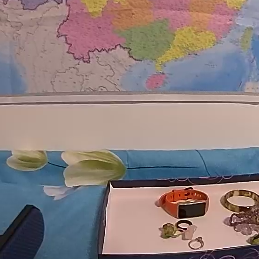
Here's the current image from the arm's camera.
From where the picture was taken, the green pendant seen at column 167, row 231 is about 34.8 cm away.
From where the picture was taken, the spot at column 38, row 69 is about 52.6 cm away.
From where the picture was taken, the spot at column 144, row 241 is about 34.8 cm away.
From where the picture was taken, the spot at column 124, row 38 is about 50.4 cm away.
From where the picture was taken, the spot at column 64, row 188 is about 48.9 cm away.
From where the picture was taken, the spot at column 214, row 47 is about 49.8 cm away.
